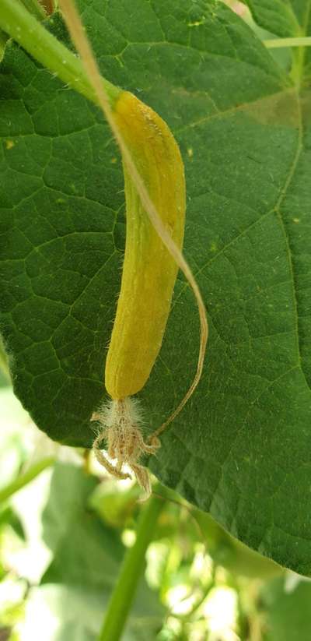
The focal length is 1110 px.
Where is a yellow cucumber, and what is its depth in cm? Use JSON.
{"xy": [145, 248], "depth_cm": 20.3}
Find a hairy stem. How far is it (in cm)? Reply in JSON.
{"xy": [130, 573], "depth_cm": 31.9}
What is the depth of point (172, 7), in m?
0.25
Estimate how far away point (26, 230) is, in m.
0.24
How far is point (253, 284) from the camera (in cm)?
25.2
